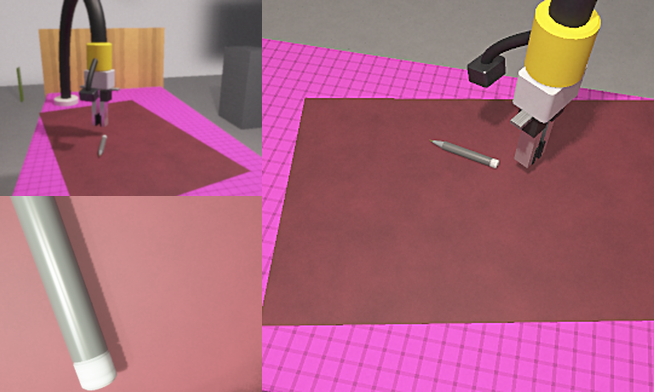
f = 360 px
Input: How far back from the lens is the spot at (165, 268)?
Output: about 11.8cm
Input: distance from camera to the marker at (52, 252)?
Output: about 10.7cm
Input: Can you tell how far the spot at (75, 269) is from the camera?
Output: about 11.0cm
